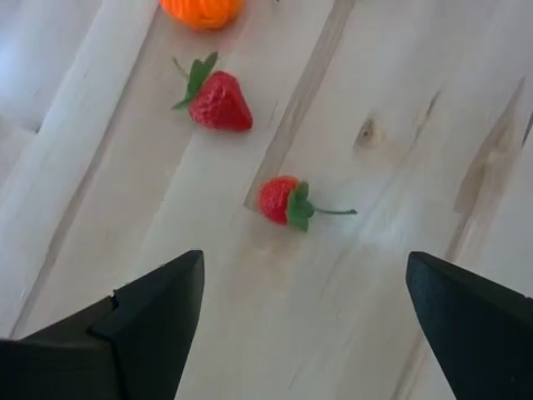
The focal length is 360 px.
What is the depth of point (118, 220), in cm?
21.0
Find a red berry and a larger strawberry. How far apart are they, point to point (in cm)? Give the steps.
Red berry: at (274, 192), depth: about 19.2 cm
Larger strawberry: at (215, 101), depth: about 18.5 cm
Difference across the image: about 5.6 cm
Depth difference = 19.2 - 18.5 = 0.7 cm
Total distance = sqrt(difference across the image^2 + depth difference^2) = sqrt(5.6^2 + 0.7^2) = 5.6 cm
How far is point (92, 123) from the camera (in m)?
0.21
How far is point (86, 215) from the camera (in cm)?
21.1
